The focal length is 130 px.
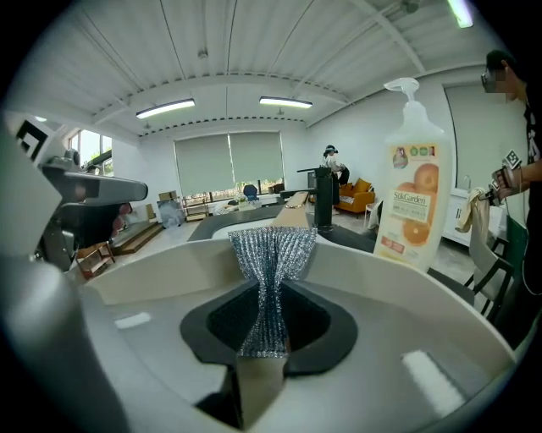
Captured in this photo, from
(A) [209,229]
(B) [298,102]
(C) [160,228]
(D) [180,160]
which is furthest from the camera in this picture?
(D) [180,160]

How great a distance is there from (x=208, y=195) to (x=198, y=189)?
1.228 feet

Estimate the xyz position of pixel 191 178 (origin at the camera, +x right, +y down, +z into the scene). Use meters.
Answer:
(-2.464, -1.191, 3.524)

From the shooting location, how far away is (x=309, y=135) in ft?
13.081

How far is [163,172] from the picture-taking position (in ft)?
10.194

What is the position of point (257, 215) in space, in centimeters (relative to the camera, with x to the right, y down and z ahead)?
(-6.7, -0.9, 60.7)

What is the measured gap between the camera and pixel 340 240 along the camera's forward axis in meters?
0.300

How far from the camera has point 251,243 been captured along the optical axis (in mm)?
97

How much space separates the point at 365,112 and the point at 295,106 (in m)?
1.818

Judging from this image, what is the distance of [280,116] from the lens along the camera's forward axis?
3379 mm

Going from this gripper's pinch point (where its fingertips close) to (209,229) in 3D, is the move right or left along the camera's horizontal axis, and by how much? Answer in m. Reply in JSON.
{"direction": "left", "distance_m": 0.238}

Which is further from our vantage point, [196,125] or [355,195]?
[196,125]

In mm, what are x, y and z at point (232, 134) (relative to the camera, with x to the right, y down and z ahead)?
(-1223, -2612, 3558)

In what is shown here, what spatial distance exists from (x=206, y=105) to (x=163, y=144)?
1.902 meters

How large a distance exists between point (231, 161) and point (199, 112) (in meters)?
1.713

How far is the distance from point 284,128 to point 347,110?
2.069 m

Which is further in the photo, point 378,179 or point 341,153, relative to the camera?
point 341,153

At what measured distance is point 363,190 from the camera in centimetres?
258.7

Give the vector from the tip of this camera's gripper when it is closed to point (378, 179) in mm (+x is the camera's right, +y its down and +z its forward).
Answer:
(2360, -870, 2140)

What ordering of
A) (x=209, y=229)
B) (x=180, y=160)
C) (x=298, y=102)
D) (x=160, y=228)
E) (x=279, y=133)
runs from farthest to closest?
(x=279, y=133)
(x=180, y=160)
(x=160, y=228)
(x=298, y=102)
(x=209, y=229)

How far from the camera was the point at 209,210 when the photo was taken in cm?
370.2

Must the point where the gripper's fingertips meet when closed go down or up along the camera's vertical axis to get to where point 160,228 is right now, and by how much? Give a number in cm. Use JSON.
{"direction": "down", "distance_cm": 26.7}

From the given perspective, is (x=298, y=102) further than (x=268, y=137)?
No

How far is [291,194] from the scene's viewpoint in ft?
1.113

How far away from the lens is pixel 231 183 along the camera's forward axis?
4.012 m

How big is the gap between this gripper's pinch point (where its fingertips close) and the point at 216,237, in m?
0.359

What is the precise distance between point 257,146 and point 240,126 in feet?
2.764
